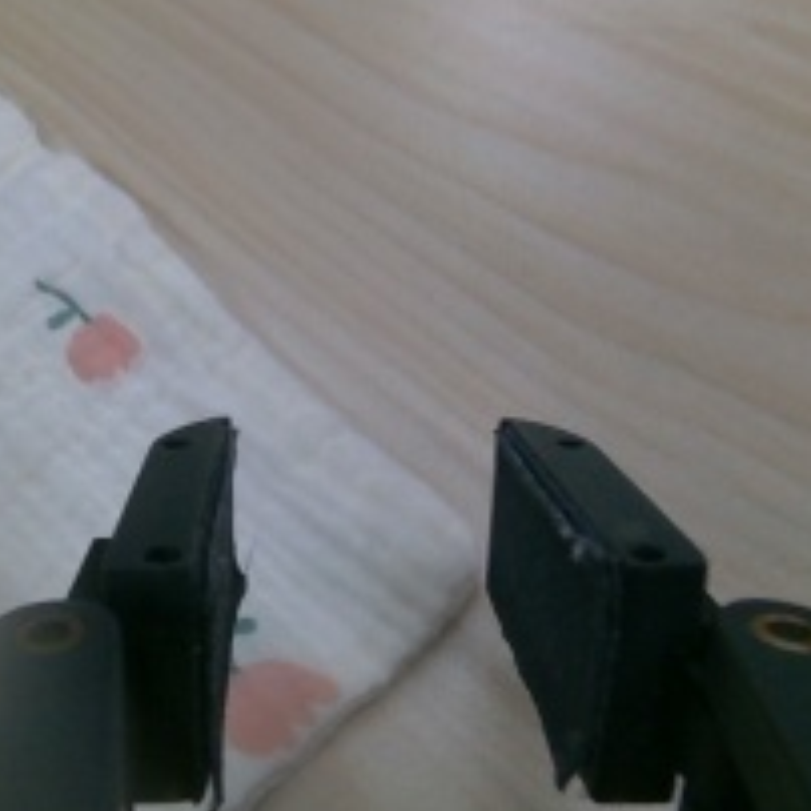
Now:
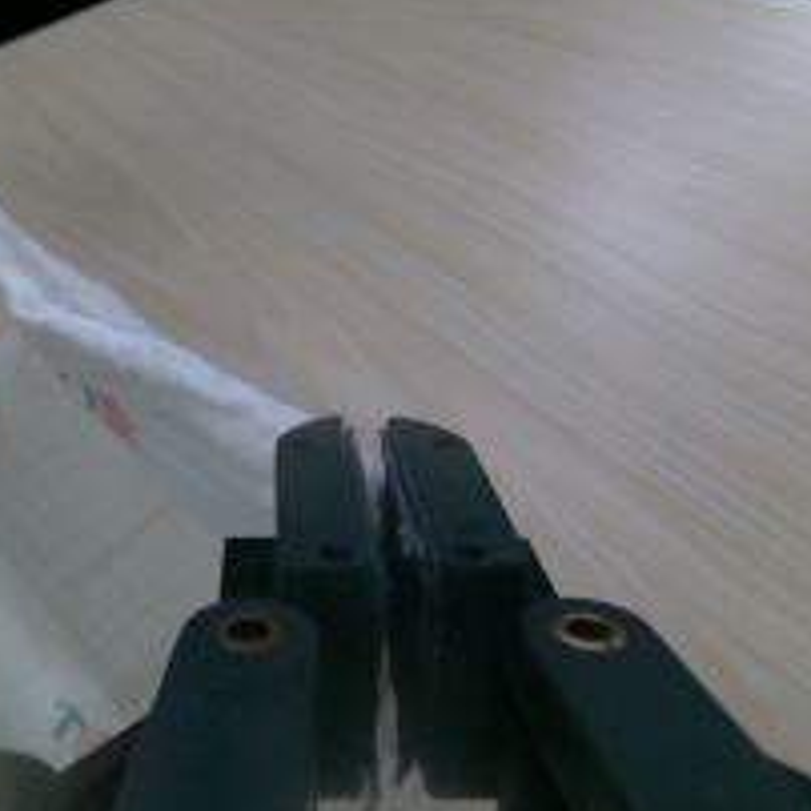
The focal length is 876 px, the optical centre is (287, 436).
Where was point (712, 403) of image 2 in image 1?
[381, 251]
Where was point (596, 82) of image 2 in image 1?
out of view
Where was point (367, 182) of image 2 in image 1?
out of view
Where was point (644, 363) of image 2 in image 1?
[290, 189]
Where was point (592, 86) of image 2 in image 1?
out of view
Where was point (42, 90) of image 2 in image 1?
out of view
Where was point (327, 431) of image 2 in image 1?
on the gripper
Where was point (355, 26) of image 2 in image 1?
out of view
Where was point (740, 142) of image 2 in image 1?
out of view
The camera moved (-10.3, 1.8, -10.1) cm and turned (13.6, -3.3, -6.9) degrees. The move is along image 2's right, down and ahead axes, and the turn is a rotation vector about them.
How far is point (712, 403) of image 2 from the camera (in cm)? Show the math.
Match in image 1: (381, 251)
Lens distortion: small
With the camera's turn undone = (381, 251) rotated by (-13.6, 3.3, 6.9) degrees = (439, 476)
Disparity in x = 439 - 712 = -273 px
Pixels from centre = 439 - 287 = 152 px
Depth = (focal length * move right - pixels from centre * move ahead) / disparity = (876 * (-10.3) - 152 * (-10.1)) / (-273) = (-9022.8 - (-1535.2)) / (-273) = -7487.6 / (-273) = 27.4 cm
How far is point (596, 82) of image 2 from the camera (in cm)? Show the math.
Match in image 1: out of view, so can't triangulate
Estimated depth ≈ 41.6 cm
